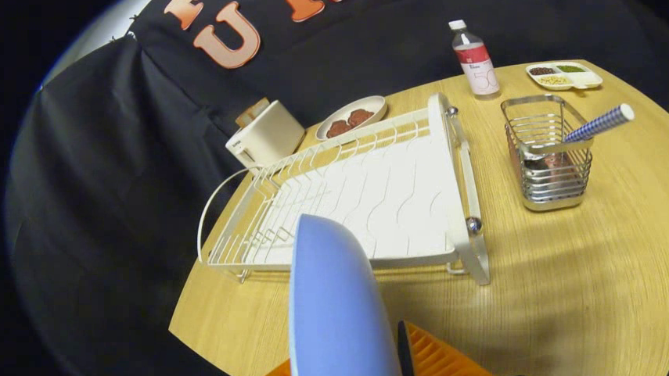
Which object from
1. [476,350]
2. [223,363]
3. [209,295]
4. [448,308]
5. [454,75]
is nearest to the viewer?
[476,350]

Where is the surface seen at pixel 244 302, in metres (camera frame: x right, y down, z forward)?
(-0.150, 0.198, 0.350)

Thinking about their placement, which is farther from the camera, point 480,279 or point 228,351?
point 228,351

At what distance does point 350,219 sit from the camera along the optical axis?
340 millimetres

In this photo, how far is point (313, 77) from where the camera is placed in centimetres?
73.9

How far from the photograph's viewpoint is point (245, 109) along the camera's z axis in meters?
0.91

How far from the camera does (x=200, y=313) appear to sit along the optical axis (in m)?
0.41

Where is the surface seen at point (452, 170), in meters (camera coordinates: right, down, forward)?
(0.078, -0.015, 0.159)

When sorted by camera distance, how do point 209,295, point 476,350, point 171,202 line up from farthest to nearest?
point 171,202
point 209,295
point 476,350

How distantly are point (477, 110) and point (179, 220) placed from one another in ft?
3.31

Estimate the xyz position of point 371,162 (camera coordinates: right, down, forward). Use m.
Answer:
(0.055, -0.046, 0.391)

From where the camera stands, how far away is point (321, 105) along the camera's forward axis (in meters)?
0.81

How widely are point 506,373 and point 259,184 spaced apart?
1.652ft

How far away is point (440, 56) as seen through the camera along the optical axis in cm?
56.6

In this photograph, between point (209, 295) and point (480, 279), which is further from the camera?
point (209, 295)

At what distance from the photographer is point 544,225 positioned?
0.19 m

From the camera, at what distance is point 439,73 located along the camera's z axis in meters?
0.61

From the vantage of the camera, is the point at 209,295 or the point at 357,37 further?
the point at 357,37

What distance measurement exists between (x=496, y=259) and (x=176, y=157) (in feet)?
3.56

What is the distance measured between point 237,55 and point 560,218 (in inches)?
38.67

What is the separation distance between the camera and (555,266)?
15.2cm

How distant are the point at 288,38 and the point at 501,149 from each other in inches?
27.52

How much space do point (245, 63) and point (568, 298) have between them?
101.7cm
